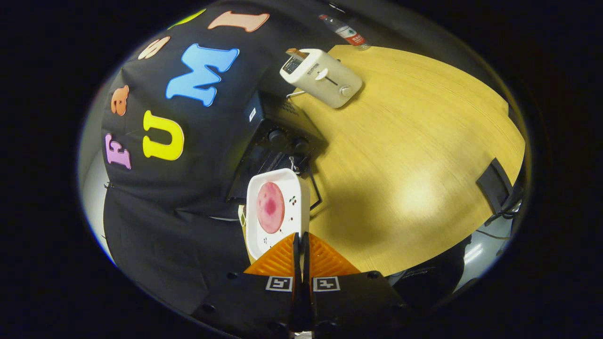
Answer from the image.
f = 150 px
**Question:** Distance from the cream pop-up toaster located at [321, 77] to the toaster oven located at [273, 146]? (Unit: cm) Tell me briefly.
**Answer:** Approximately 20.6 cm.

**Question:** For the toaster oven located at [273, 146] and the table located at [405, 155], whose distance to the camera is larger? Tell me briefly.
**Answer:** the toaster oven

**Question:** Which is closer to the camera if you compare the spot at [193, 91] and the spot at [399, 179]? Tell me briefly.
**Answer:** Should be the spot at [399, 179].

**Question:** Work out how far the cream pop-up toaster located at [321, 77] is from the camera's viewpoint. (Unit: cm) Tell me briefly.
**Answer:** Around 26.3 cm.

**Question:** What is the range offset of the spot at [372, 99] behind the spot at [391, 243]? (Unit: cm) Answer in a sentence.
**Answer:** It's 12.1 cm deeper.

